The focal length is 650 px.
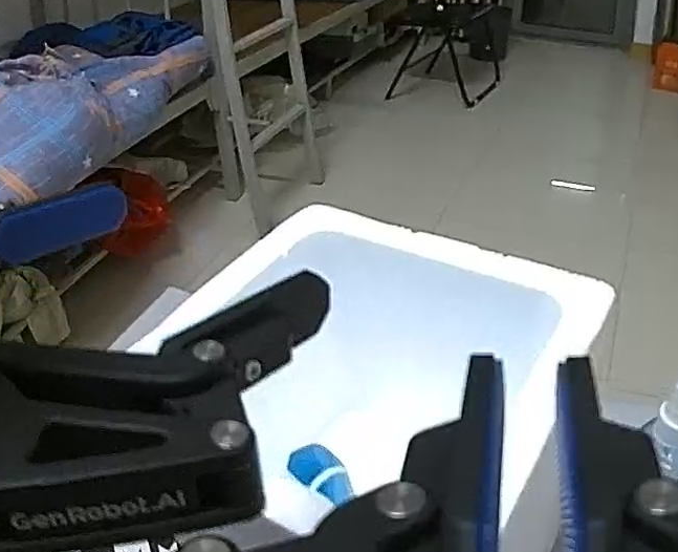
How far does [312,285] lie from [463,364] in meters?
0.19

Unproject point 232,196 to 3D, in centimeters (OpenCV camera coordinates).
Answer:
(-38.1, -26.5, 223.0)

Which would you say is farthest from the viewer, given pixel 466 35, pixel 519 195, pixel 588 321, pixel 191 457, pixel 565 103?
pixel 466 35

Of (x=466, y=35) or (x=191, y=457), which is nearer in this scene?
(x=191, y=457)

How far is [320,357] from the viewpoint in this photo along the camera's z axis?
0.38 m

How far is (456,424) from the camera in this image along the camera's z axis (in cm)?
10.0

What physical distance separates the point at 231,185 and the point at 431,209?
0.70 metres

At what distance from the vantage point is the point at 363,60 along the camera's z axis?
3.35m

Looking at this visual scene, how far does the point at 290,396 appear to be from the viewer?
364mm

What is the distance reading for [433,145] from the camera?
2.48 m

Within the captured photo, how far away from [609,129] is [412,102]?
35.46 inches

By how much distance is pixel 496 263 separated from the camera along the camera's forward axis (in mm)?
305

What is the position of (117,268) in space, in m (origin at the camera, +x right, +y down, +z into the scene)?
(-0.701, -0.010, 1.938)

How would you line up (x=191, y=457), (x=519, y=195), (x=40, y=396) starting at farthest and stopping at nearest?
(x=519, y=195)
(x=40, y=396)
(x=191, y=457)

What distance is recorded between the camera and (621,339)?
151.5 centimetres

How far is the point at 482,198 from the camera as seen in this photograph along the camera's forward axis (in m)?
2.12

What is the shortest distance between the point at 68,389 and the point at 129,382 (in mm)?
15

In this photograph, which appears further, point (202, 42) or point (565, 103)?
point (565, 103)

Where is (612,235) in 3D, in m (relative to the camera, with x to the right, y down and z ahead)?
(0.845, -0.120, 1.868)

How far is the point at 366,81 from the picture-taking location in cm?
308.4

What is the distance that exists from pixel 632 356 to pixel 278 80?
1.62 metres

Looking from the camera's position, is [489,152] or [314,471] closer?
[314,471]

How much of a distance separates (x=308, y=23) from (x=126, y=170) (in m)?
1.06
